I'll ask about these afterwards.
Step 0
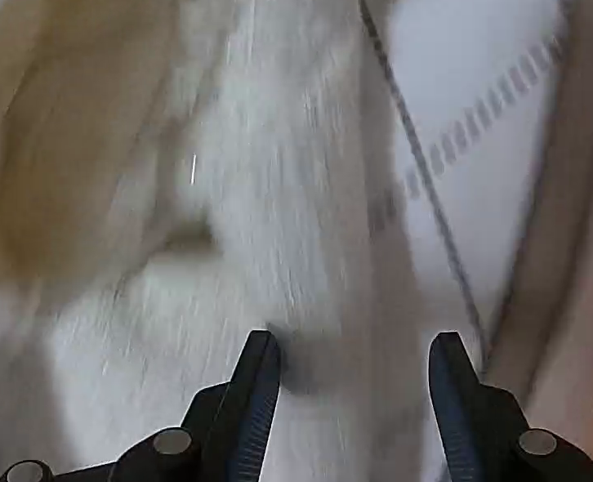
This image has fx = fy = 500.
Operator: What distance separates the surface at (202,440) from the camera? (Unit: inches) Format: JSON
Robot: {"result_in": 3.2}
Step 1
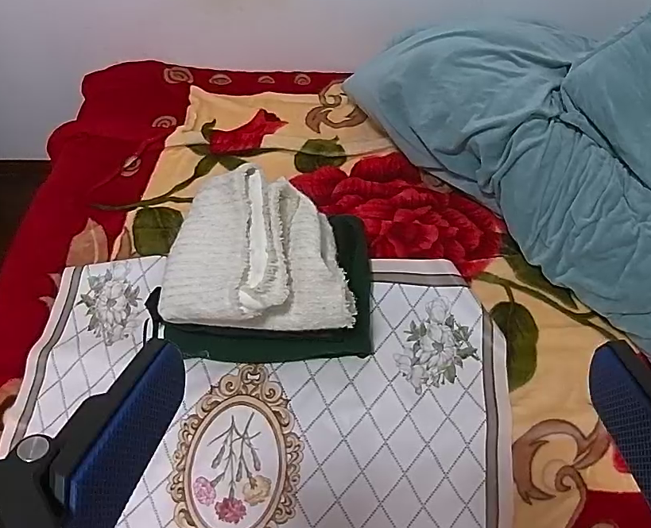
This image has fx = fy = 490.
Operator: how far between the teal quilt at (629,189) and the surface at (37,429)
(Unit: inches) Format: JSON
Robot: {"result_in": 49.7}
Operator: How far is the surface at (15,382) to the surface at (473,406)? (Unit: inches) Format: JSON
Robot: {"result_in": 35.3}
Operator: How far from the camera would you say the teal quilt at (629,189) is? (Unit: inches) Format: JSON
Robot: {"result_in": 33.3}
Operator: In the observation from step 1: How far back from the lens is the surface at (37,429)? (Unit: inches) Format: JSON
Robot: {"result_in": 31.2}
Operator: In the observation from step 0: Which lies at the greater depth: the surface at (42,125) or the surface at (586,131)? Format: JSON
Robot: {"result": "surface at (42,125)"}
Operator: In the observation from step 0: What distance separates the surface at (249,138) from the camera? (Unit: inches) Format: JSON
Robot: {"result_in": 5.0}
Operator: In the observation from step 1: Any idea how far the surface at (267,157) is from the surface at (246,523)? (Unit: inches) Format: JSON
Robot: {"result_in": 33.6}
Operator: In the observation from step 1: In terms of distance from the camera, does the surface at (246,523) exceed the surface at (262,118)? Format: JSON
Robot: {"result": false}
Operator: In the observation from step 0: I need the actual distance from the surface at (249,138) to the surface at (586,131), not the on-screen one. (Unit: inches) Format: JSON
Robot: {"result_in": 3.3}
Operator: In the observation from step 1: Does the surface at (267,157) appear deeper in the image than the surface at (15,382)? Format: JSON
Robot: {"result": true}
